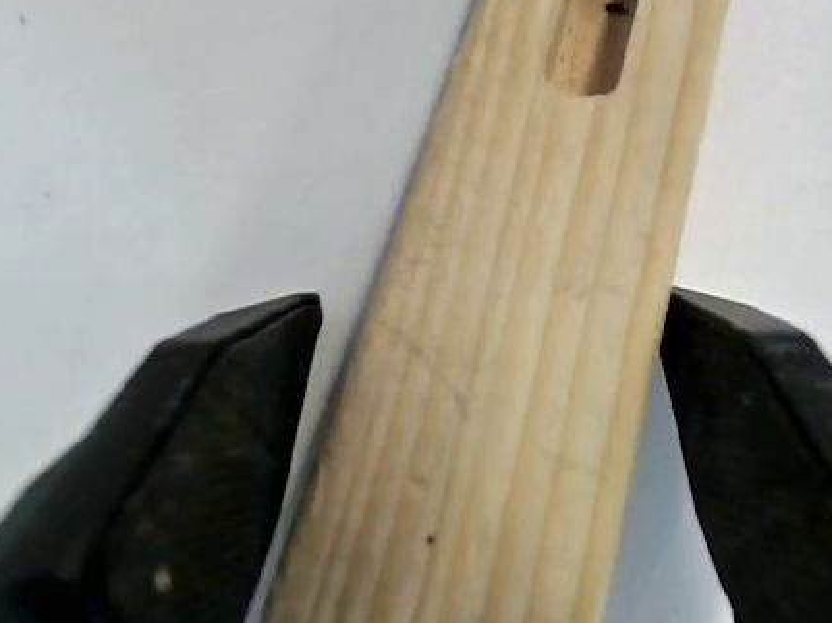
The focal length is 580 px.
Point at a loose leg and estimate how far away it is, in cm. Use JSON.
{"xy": [562, 174], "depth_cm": 9.0}
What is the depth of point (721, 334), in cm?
7.6
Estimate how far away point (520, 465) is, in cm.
7.9
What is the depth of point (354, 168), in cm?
11.6
